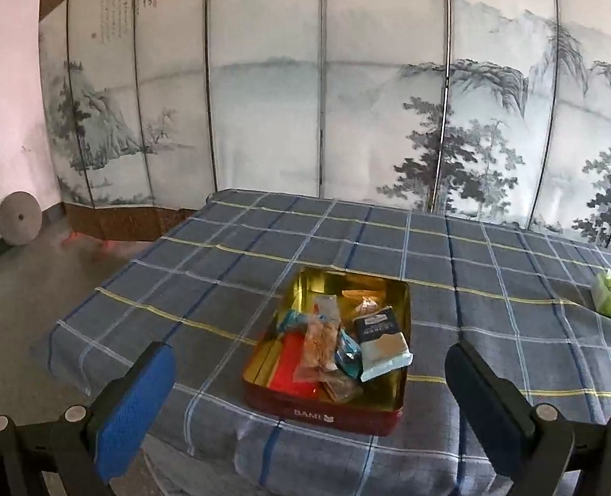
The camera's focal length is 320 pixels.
* **distance the blue checked tablecloth at (494, 315) to the folding screen at (364, 81) (cm):** 101.2
* **shallower of the folding screen at (364, 81) and the surface at (451, 435):** surface at (451, 435)
* **farthest of the pale blue-and-white packet at (382, 341) and the blue checked tablecloth at (494, 315):** blue checked tablecloth
* **true distance the surface at (451, 435) to the open tin at (338, 416) (cm):** 13.5
* **the open tin at (338, 416) or the surface at (133, 480) in front:** open tin at (338, 416)
* **the surface at (393, 223) distance to camera (cm):** 77.4
* **the surface at (255, 449) distance to camera (cm):** 29.2
